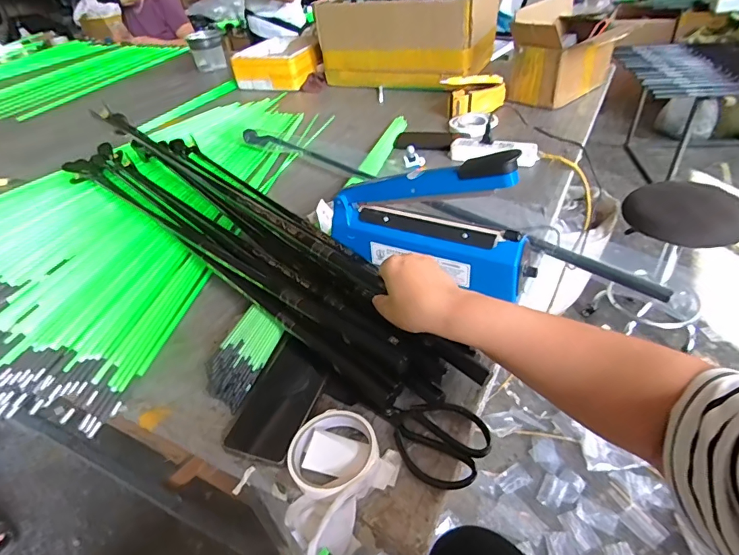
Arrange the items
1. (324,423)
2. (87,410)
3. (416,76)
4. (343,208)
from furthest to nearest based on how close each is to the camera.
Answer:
(416,76)
(343,208)
(87,410)
(324,423)

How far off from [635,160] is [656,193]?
94.1cm

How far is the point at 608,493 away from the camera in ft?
3.470

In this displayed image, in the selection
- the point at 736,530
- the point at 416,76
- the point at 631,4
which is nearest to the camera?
the point at 736,530

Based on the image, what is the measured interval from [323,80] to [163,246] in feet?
2.823

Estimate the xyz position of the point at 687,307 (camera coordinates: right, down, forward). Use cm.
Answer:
(91.2, 8.8, 125.5)

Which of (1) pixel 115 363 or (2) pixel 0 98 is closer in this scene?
(1) pixel 115 363

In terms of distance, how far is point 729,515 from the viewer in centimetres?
26.7

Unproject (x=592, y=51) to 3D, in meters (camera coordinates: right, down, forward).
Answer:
(0.487, -0.491, 0.983)

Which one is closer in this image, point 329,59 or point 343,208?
point 343,208

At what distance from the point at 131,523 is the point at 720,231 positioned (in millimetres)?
1625

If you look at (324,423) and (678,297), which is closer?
(324,423)

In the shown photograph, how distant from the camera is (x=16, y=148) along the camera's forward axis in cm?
125.7

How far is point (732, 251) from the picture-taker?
1374 millimetres

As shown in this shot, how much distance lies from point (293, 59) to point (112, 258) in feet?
2.815

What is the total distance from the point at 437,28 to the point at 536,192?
0.598 meters

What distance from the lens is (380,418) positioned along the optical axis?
0.479m

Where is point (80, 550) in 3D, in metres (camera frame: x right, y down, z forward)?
(-0.743, 0.701, 1.140)

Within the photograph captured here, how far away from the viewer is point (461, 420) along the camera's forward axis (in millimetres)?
463

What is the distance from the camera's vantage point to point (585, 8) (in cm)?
237.8

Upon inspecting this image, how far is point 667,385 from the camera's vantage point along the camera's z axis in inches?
12.22

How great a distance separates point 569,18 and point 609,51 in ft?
0.403

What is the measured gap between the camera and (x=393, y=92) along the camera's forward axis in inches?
49.16
